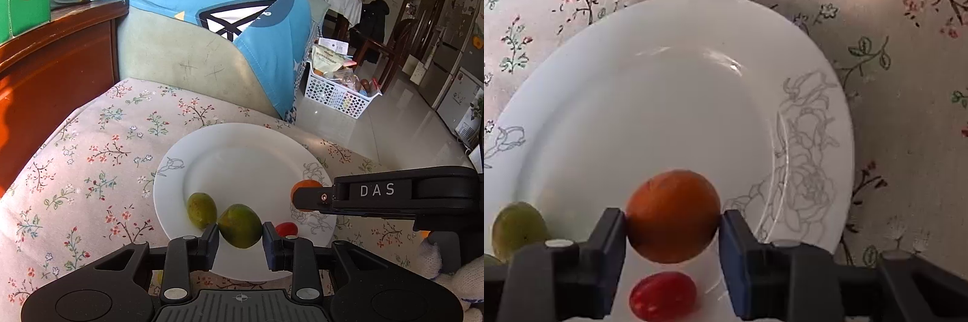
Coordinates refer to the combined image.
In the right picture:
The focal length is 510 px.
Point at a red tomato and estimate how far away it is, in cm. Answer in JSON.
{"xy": [663, 296], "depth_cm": 18.3}
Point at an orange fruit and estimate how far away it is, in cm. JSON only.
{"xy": [674, 214], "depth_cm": 13.6}
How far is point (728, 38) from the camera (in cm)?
24.7
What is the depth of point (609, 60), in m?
0.28
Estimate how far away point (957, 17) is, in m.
0.20
